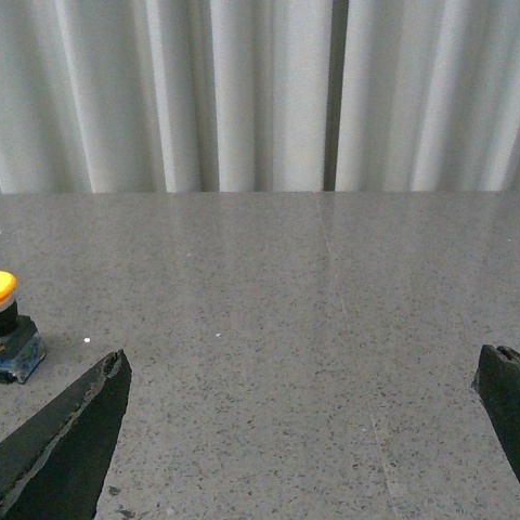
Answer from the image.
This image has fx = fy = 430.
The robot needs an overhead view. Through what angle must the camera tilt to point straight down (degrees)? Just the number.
61

